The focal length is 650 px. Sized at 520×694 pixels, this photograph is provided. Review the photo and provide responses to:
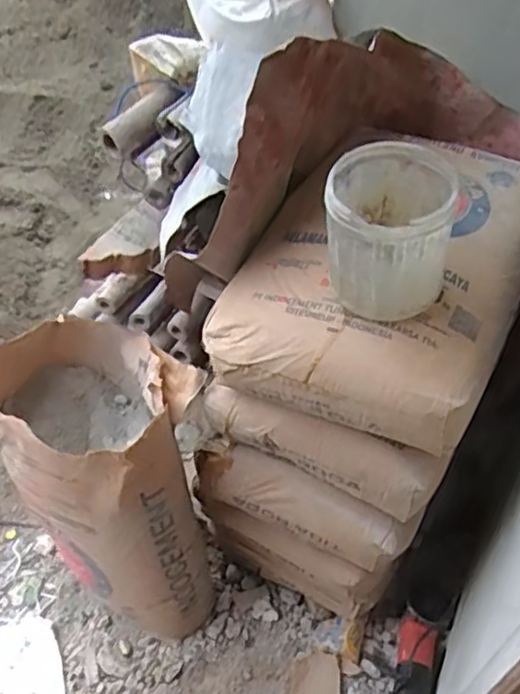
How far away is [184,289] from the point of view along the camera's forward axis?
105.6 cm

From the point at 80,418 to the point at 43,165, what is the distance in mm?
1462

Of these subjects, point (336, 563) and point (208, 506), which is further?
point (208, 506)

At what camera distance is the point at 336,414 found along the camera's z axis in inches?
32.30

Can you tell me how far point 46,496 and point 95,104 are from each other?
1891 mm

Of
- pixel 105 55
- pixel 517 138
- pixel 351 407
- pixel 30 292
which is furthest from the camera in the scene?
pixel 105 55

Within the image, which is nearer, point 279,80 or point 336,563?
point 279,80

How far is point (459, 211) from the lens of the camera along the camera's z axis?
0.991 meters

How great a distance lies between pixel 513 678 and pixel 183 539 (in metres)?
0.586

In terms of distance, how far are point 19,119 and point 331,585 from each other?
6.492 ft

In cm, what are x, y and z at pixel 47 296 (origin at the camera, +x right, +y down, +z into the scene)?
(-58.3, -13.4, 187.7)

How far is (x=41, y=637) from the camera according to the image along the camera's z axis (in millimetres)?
1252

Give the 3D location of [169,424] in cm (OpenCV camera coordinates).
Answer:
(-13.1, 11.5, 95.3)

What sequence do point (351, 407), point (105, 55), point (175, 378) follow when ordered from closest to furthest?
point (351, 407) < point (175, 378) < point (105, 55)

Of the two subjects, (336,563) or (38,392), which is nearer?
(336,563)

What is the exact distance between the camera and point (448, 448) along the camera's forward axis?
798mm

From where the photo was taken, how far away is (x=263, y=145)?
0.834 metres

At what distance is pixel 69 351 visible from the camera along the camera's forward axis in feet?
3.467

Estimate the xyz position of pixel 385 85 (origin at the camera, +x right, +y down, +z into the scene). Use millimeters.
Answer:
(228, -466, 1188)

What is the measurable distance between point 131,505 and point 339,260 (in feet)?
1.570

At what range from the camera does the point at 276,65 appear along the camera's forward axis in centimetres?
77.8

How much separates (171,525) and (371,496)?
0.326 m

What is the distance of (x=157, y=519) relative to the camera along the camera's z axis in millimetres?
985
